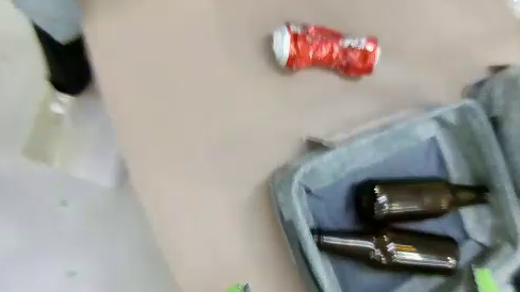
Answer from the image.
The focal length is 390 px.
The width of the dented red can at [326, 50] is 51 mm.
